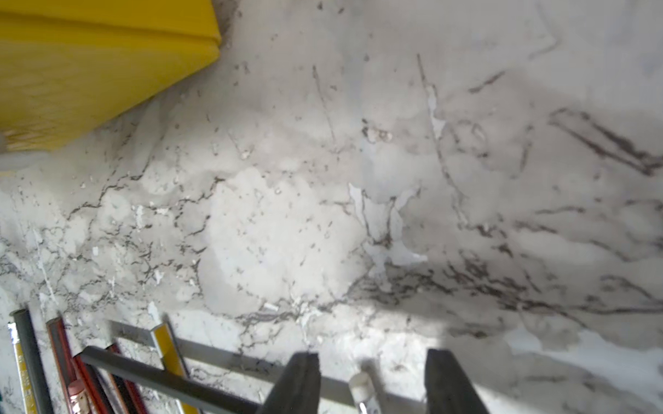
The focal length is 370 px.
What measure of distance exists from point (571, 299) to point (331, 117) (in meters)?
0.07

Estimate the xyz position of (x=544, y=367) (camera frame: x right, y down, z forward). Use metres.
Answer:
(0.051, 0.036, 0.089)

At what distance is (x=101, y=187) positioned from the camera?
178 mm

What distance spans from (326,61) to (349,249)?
51 millimetres

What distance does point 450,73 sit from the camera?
81 millimetres

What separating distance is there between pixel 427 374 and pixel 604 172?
0.06 meters

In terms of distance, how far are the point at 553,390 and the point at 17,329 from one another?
31.2 cm

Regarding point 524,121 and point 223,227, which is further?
point 223,227

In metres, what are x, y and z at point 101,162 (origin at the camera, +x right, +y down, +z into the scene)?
(-0.102, -0.020, 0.173)

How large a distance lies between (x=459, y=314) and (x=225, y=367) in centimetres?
10.4

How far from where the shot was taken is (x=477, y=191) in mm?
86

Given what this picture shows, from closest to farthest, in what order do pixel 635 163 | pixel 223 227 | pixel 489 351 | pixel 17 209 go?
1. pixel 635 163
2. pixel 489 351
3. pixel 223 227
4. pixel 17 209

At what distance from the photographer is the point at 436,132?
8.7 centimetres

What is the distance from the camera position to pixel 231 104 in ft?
0.40

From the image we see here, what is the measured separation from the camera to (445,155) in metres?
0.09

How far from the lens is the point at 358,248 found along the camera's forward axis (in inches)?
4.28

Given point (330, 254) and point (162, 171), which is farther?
point (162, 171)

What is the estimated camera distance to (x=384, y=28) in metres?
0.09

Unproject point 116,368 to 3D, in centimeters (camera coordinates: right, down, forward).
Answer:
(-9.8, 6.8, 18.8)

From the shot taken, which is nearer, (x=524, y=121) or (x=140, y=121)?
(x=524, y=121)

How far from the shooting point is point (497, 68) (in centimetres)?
7.5

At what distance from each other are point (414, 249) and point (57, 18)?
92 millimetres

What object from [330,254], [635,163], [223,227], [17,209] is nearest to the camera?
[635,163]
